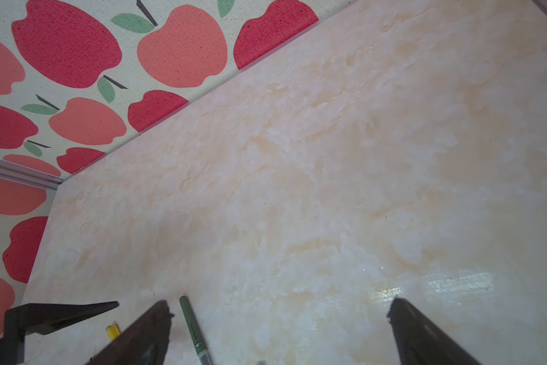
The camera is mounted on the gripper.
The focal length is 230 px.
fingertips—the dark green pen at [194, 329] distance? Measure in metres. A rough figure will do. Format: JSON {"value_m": 0.29}
